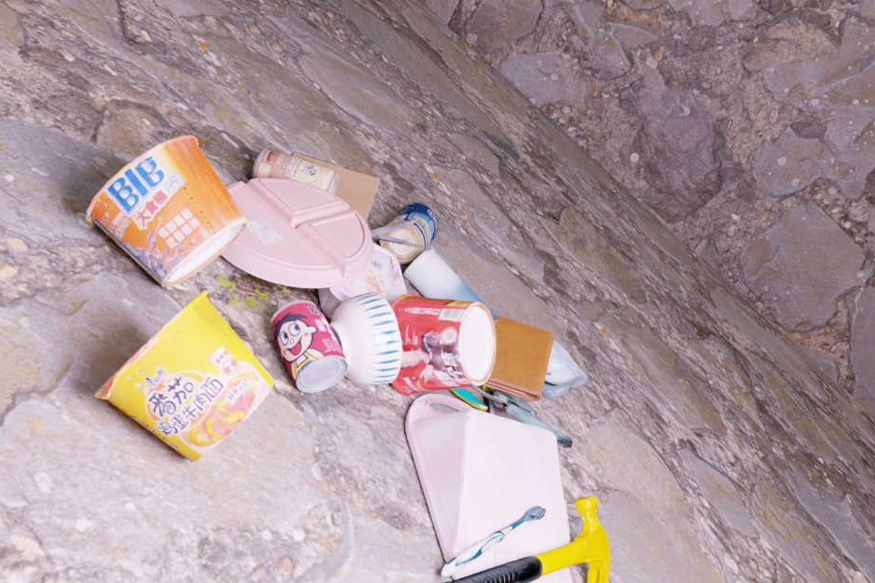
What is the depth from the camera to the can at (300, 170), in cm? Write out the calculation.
Opposite edges: (255, 161), (338, 179)
Real size across the view: about 12.6 cm
Size in the image = sqrt((338 - 255)^2 + (179 - 161)^2) = 85 px
Focal length: about 860 px
Distance from the camera = focal length * real size / size in the image = 860 * 12.6 / 85 = 127.5 cm
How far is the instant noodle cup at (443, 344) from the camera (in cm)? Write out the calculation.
Opposite edges: (400, 343), (496, 343)
Real size across the view: about 12.5 cm
Size in the image = 496 - 400 = 96 px
Distance from the camera = focal length * real size / size in the image = 860 * 12.5 / 96 = 112.0 cm
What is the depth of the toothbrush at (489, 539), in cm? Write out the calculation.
Opposite edges: (440, 575), (545, 508)
Real size across the view: about 14.3 cm
Size in the image = sqrt((545 - 440)^2 + (575 - 508)^2) = 125 px
Distance from the camera = focal length * real size / size in the image = 860 * 14.3 / 125 = 98.4 cm
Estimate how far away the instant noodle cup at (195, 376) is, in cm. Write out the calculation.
Opposite edges: (95, 397), (207, 291)
Real size across the view: about 14.4 cm
Size in the image = sqrt((207 - 95)^2 + (397 - 291)^2) = 154 px
Distance from the camera = focal length * real size / size in the image = 860 * 14.4 / 154 = 80.4 cm
